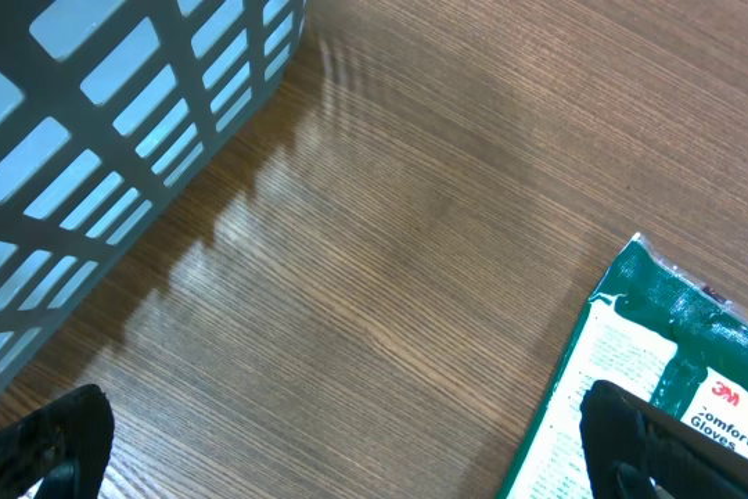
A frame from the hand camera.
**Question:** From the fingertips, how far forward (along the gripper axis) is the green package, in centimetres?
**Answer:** 13.7 centimetres

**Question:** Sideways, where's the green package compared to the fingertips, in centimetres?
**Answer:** 18.4 centimetres right

